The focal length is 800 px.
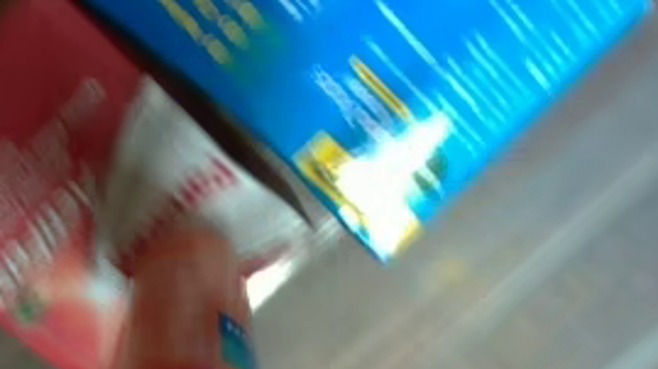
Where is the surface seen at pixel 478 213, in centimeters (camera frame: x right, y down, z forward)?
(4.2, 0.9, 24.3)

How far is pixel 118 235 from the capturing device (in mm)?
179

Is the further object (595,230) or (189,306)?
(595,230)

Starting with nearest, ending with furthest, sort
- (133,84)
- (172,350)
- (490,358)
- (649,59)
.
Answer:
(172,350), (133,84), (649,59), (490,358)

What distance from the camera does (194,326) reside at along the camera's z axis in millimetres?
128

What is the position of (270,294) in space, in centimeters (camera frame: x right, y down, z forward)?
(-1.8, 3.3, 23.6)

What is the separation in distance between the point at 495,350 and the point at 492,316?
1.3 centimetres

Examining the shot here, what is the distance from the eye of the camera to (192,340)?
0.12 m

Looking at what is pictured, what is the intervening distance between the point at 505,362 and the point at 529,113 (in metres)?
0.10

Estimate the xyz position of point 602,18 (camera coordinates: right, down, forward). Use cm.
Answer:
(5.7, -3.5, 18.7)

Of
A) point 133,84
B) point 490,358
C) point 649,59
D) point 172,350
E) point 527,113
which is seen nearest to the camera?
point 172,350

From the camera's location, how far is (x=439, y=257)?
9.66 inches

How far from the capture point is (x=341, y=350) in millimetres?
249

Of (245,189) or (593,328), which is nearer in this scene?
(245,189)

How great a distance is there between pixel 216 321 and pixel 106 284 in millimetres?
59

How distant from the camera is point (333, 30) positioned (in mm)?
173

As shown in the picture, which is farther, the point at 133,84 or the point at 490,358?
the point at 490,358

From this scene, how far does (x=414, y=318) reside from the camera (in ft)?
0.82

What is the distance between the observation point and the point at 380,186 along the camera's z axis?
0.19 m

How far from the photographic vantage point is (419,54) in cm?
17.9

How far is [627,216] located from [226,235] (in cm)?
13.1

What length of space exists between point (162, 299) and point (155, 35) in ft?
0.19

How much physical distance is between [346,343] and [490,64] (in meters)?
0.10
